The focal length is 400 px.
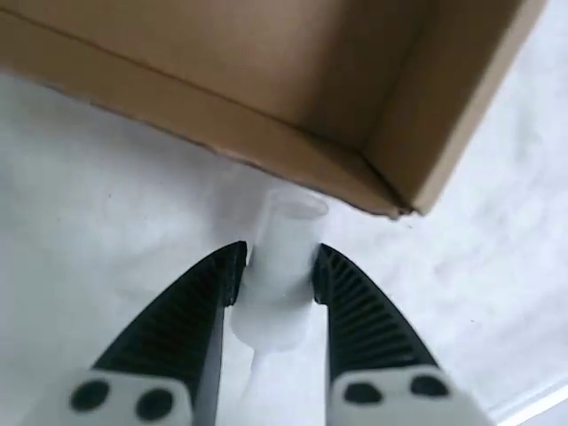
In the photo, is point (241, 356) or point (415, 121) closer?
point (415, 121)

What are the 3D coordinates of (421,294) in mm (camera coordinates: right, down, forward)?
(56, 34, 159)

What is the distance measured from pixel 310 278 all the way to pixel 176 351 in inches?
2.07

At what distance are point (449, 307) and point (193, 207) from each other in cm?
10.8

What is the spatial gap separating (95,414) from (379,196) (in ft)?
0.231

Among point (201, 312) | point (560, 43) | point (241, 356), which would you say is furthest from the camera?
point (241, 356)

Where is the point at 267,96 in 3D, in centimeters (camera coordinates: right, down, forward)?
(-0.4, -3.8, 13.8)

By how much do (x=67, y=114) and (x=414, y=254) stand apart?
138 millimetres

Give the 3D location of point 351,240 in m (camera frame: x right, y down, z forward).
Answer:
(0.028, 0.013, 0.154)

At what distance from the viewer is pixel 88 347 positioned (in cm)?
17.4

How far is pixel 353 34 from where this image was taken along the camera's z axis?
13.1 cm

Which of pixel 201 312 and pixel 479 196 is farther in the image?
pixel 479 196

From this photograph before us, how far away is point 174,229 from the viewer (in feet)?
0.512

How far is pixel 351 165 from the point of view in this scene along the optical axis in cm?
11.6

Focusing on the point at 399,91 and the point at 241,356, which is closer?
the point at 399,91

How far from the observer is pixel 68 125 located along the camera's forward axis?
0.147m

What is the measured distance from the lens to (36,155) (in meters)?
0.151

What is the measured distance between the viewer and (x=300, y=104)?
138 mm

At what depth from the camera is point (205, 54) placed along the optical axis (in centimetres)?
13.5

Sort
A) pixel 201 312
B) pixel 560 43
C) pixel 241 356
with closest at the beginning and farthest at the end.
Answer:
pixel 201 312 → pixel 560 43 → pixel 241 356

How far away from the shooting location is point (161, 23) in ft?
0.436

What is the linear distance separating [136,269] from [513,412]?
6.67 inches
